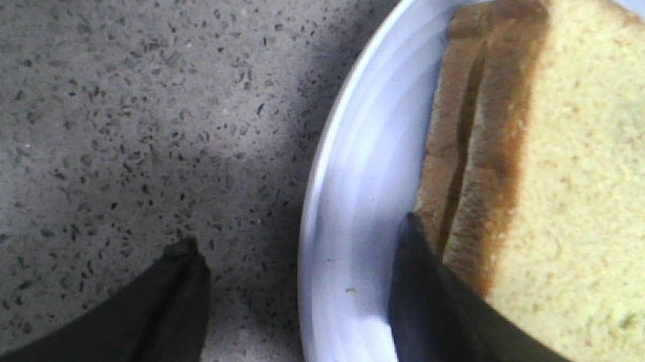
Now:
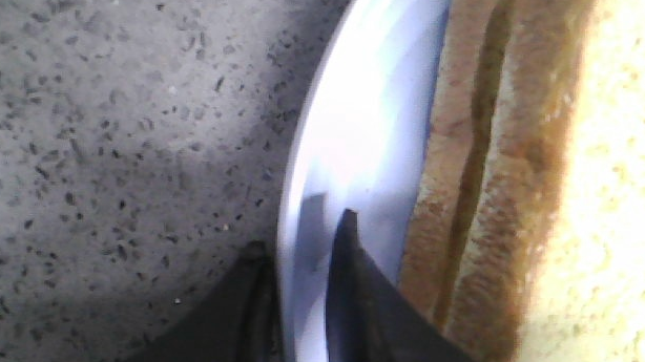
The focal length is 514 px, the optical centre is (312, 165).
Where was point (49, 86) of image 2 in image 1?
[138, 104]
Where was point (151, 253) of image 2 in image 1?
[201, 237]
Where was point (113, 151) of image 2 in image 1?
[179, 155]
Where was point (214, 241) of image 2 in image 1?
[249, 232]
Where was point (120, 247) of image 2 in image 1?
[178, 229]
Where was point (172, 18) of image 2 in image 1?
[229, 58]
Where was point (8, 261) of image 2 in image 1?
[97, 233]
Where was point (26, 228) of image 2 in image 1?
[112, 209]
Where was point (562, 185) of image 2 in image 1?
[519, 188]
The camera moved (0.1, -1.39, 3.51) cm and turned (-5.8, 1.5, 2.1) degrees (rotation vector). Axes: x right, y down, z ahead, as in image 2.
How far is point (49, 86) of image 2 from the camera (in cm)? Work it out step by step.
In image 1: (138, 104)
Lens distortion: small
Corrected for the turn = (138, 104) rotated by (5.8, -1.5, -2.1) degrees = (117, 56)
Parallax in x = 117 - 49 = 68 px
Pixels from centre = 117 - 312 = -195 px
Depth = (focal length * move right - pixels from centre * move ahead) / parallax = (514 * 0.1 - (-195) * 3.51) / 68 = (51.4 - (-684.45)) / 68 = 735.85 / 68 = 10.8 cm
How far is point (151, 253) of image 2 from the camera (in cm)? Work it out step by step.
In image 1: (201, 237)
Lens distortion: small
Corrected for the turn = (201, 237) rotated by (5.8, -1.5, -2.1) degrees = (190, 189)
Parallax in y = 189 - 253 = -64 px
Pixels from centre = 189 - 165 = 24 px
Depth = (focal length * move down - pixels from centre * move ahead) / parallax = (514 * (-1.39) - 24 * 3.51) / (-64) = (-714.46 - 84.24) / (-64) = -798.7 / (-64) = 12.5 cm
